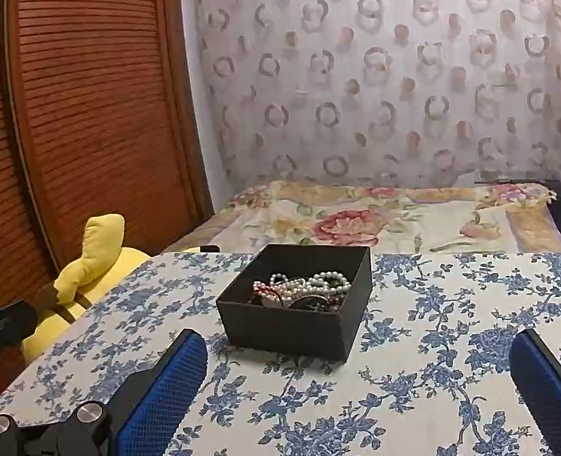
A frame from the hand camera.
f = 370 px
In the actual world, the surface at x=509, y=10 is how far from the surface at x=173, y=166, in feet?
6.3 ft

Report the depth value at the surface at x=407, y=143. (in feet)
6.8 ft

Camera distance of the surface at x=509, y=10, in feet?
5.0 ft

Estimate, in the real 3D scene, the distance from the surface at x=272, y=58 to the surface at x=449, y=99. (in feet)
3.6 ft

